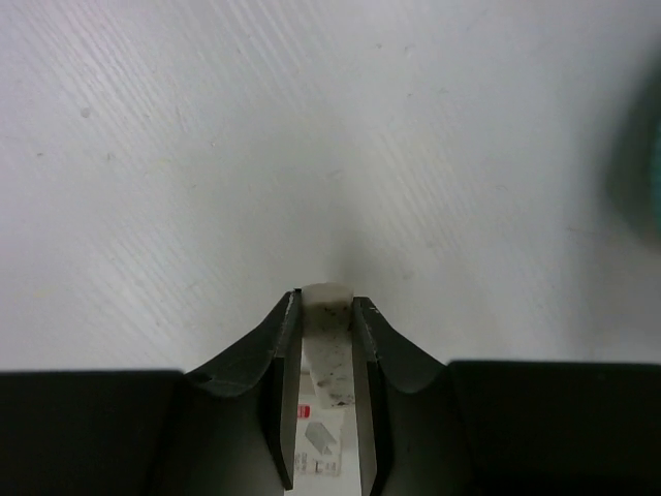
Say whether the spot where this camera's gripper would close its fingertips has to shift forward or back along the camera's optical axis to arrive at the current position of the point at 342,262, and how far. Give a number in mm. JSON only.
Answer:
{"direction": "forward", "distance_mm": 24}

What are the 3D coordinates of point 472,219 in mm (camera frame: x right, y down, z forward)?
(59, -11, 165)

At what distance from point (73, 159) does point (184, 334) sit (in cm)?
8.7

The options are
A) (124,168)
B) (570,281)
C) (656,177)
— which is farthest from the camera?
(570,281)

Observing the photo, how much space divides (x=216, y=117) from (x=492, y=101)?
0.100 meters

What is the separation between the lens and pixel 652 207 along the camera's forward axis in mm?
162

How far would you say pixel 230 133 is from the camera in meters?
0.151

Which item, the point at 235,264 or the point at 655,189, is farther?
the point at 235,264

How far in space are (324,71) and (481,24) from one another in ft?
0.181

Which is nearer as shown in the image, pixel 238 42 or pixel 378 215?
pixel 238 42

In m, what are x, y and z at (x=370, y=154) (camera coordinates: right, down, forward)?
(0.016, -0.035, 0.154)

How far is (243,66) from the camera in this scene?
0.141 meters

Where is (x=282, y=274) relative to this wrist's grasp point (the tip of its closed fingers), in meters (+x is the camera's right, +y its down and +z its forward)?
(-0.019, -0.009, 0.026)

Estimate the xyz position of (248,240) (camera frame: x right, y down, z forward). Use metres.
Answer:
(-0.033, -0.002, 0.169)

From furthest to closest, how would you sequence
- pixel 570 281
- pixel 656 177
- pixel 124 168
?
pixel 570 281, pixel 124 168, pixel 656 177

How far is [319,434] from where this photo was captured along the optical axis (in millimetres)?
194

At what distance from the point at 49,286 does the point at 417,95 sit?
17.4cm

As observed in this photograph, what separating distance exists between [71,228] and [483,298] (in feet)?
0.585

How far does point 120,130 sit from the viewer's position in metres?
0.150

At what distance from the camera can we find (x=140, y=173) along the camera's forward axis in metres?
0.157

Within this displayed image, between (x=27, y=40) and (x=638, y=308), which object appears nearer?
(x=27, y=40)

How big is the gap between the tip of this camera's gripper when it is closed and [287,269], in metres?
0.032

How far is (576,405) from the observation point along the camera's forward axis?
31 mm

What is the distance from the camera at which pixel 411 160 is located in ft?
0.509

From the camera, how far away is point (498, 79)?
5.63 inches

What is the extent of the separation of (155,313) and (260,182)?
8.0 cm

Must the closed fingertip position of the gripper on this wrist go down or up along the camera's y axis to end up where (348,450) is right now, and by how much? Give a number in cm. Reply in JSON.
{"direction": "down", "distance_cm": 8.9}
